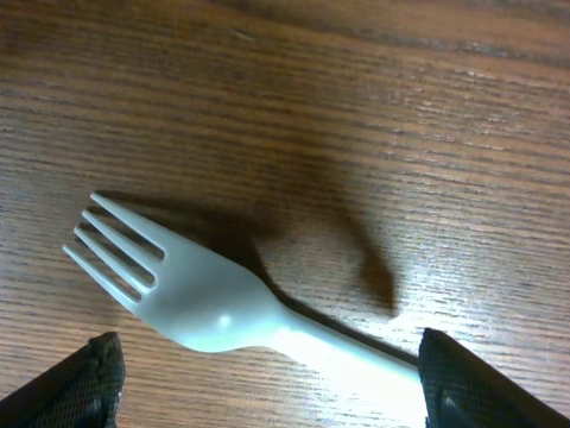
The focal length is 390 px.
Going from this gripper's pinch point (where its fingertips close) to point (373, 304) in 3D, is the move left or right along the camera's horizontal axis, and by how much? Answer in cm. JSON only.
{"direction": "right", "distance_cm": 3.1}

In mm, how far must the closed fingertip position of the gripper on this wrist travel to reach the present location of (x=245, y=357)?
18

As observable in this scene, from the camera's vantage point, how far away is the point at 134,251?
94mm

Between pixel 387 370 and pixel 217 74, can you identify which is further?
pixel 387 370

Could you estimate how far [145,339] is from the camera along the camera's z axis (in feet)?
0.35

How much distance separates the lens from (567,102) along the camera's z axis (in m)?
0.10

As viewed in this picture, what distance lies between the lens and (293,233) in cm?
10.1

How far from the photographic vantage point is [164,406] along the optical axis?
0.371 feet

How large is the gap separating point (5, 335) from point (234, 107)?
3.53 inches

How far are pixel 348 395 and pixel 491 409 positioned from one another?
5.6 cm

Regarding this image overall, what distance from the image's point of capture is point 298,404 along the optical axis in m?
0.12

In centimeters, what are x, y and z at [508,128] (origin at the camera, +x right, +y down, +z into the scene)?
(5.5, -2.1, 9.8)

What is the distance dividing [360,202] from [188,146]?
0.04 metres

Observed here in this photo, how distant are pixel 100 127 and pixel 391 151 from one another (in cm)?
7.1

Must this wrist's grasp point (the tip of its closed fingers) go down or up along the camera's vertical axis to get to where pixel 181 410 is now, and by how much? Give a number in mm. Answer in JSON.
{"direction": "down", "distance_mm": 25}

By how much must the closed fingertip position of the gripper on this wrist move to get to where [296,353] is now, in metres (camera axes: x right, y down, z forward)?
(0.009, 0.004, 0.011)

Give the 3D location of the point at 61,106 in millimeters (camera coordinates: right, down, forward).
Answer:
(-53, -25, 87)

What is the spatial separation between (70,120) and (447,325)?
0.373ft

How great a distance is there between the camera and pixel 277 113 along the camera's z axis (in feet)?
0.30

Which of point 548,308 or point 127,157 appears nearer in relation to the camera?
point 127,157

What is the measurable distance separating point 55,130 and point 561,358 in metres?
0.15

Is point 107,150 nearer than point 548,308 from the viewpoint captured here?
Yes

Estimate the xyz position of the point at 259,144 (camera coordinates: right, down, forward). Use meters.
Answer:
(-0.006, -0.017, 0.094)

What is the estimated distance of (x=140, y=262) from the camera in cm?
9.4

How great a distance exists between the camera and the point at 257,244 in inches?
3.96
